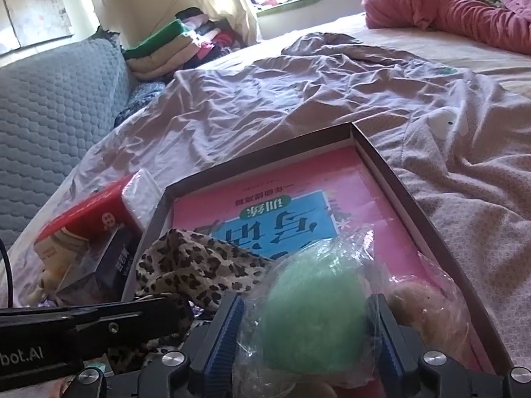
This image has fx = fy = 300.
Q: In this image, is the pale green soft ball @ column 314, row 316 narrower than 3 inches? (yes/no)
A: Yes
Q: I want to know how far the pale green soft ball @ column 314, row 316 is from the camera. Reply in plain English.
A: In this image, the depth of the pale green soft ball @ column 314, row 316 is roughly 0.099 metres.
